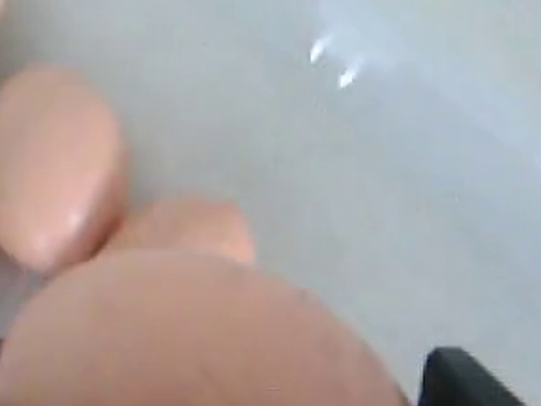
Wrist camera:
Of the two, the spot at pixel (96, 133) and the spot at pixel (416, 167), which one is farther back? spot at pixel (416, 167)
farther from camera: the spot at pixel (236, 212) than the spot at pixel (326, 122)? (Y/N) N
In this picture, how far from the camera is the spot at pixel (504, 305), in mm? 281
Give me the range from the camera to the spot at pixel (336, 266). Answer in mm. 285
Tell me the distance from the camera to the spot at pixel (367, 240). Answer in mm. 286
